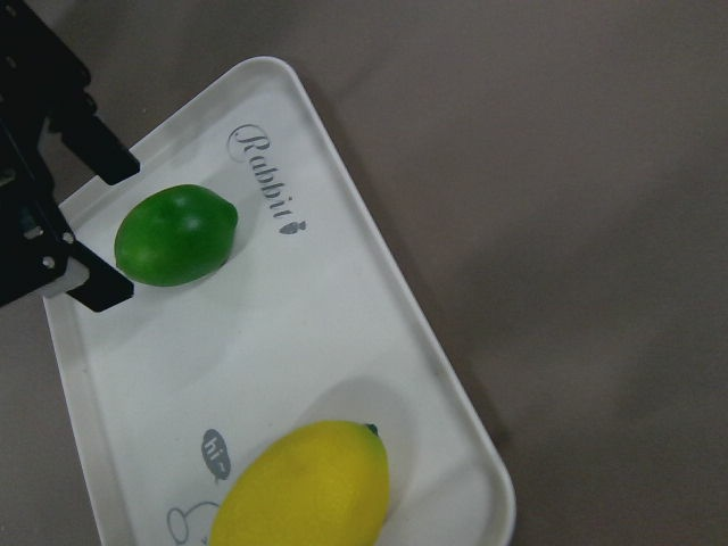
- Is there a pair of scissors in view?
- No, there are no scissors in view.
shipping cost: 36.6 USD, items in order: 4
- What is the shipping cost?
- 36.6 USD
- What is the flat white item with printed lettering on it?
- A tray
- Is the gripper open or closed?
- The gripper is open.
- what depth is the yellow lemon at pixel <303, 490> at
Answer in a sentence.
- The picture puts the yellow lemon at pixel <303, 490> at a depth of 0.216 m.
